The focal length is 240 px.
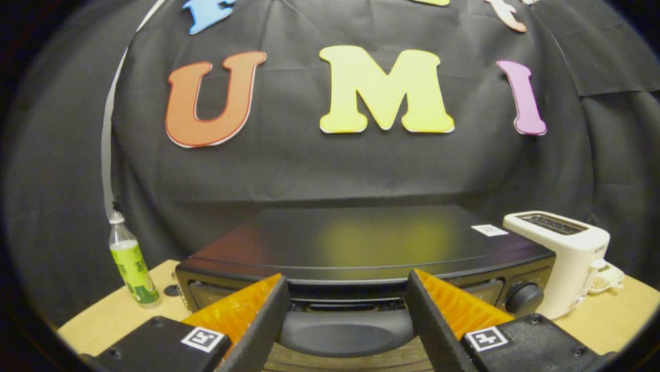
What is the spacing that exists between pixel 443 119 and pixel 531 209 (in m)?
0.432

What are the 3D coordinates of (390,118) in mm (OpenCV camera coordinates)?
(145, -189, 548)

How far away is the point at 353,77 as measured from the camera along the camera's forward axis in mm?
559

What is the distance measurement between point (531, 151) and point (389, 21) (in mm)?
647

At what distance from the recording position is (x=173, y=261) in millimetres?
508

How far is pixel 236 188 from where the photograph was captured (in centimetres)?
52.9

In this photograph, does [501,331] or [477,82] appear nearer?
[501,331]

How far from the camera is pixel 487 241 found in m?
0.179

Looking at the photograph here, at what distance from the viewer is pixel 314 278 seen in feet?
0.477

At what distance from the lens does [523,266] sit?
13.0 cm

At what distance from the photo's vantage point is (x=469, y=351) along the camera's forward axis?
0.052 m

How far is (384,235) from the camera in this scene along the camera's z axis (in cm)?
22.2

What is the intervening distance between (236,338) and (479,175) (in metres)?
0.632

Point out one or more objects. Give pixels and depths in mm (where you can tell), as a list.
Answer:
- curved dark handle [344,332]: 102 mm
- round control knob [523,297]: 124 mm
- black toaster oven [358,241]: 212 mm
- white slot toaster [566,255]

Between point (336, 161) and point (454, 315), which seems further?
point (336, 161)

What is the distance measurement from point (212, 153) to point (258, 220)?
1.126 feet

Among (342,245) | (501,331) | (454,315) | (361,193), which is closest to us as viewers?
(501,331)

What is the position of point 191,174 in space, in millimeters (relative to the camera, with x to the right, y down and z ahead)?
(-349, -37, 530)
